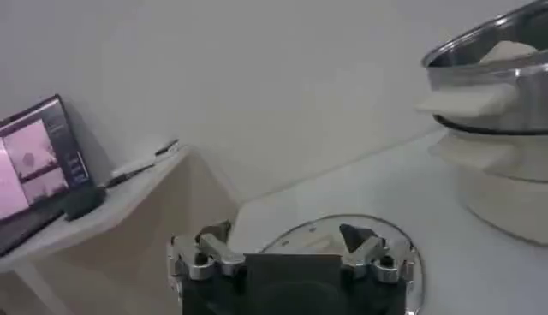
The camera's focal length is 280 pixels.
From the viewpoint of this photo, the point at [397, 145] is 675 mm away.
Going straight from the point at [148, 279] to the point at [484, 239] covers 861 mm.
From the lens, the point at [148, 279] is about 857 mm away.
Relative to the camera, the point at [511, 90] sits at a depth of 248 mm.
